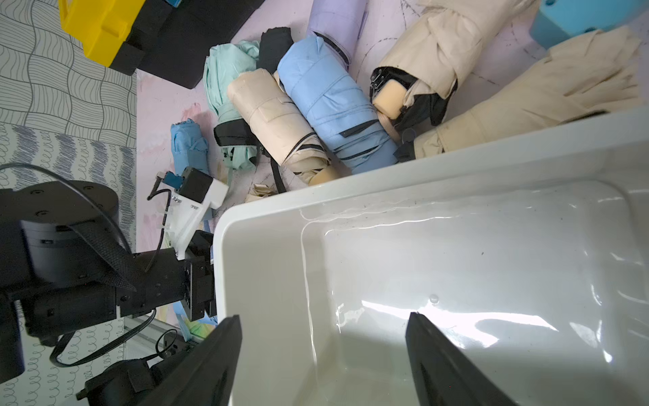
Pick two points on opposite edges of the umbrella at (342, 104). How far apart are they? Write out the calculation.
Real span ≈ 6.1 cm
Edge pixels: (312, 127), (361, 91)
Span in the image = √((361 − 312)² + (127 − 91)²) = 61 px
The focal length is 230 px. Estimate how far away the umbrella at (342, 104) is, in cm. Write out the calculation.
Distance from the camera = focal length × real span ÷ span in the image = 230 × 6.1 ÷ 61 = 23.0 cm
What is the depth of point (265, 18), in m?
0.372
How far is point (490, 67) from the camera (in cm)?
21.9
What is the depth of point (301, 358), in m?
0.241
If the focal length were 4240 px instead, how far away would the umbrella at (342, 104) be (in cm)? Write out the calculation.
Distance from the camera = focal length × real span ÷ span in the image = 4240 × 6.1 ÷ 61 = 424.0 cm
